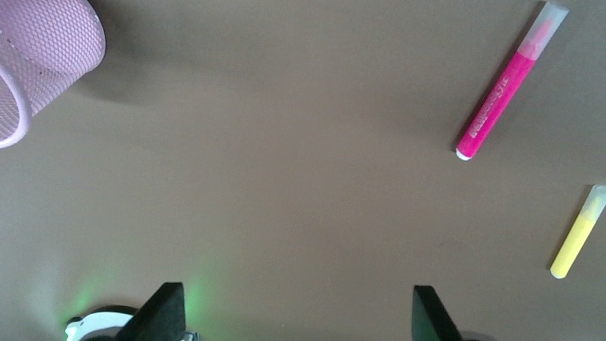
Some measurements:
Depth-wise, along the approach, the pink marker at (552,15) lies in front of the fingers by 10 centimetres.
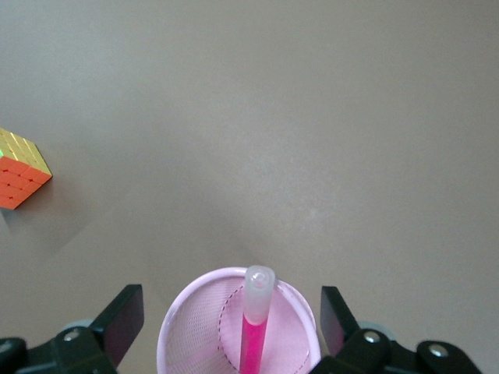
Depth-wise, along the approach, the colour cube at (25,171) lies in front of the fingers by 16 centimetres.
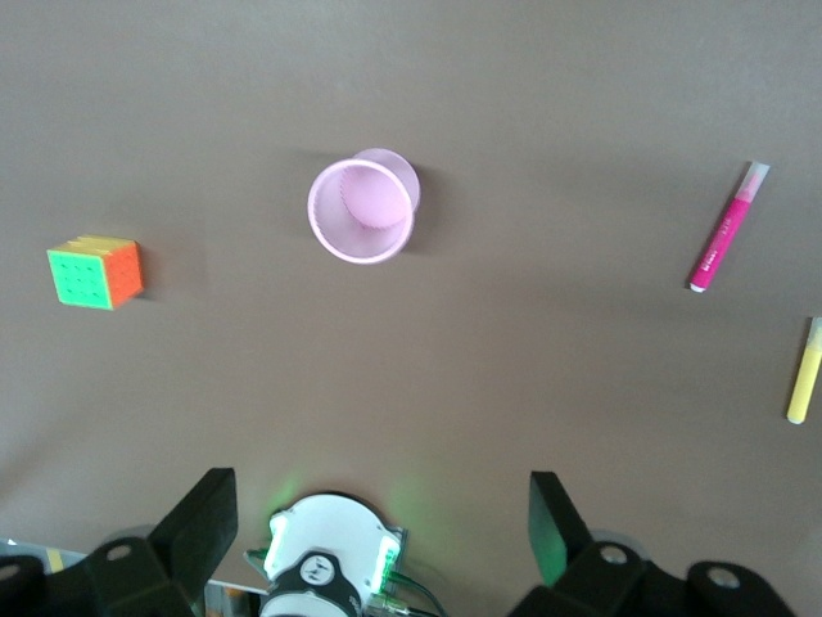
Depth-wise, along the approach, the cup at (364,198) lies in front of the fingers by 36 centimetres.
